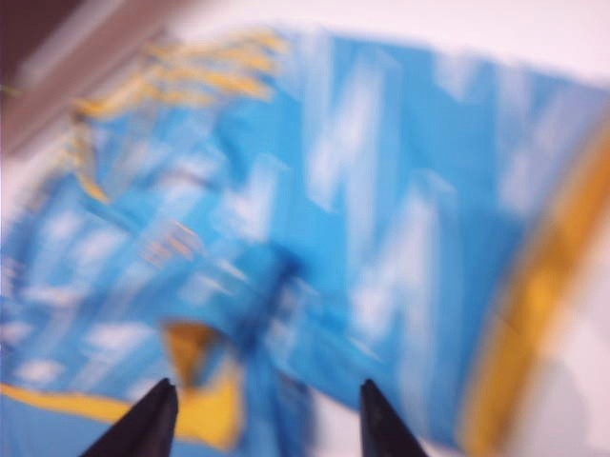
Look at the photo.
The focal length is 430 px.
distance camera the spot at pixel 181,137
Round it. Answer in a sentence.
In this image, the depth of the spot at pixel 181,137 is roughly 0.37 m.
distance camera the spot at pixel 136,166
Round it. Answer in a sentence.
In this image, the depth of the spot at pixel 136,166 is roughly 0.40 m.
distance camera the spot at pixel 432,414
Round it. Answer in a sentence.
In this image, the depth of the spot at pixel 432,414 is roughly 0.20 m.
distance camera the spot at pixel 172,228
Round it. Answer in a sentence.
In this image, the depth of the spot at pixel 172,228 is roughly 0.35 m.
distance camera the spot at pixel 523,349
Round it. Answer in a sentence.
In this image, the depth of the spot at pixel 523,349 is roughly 0.18 m.
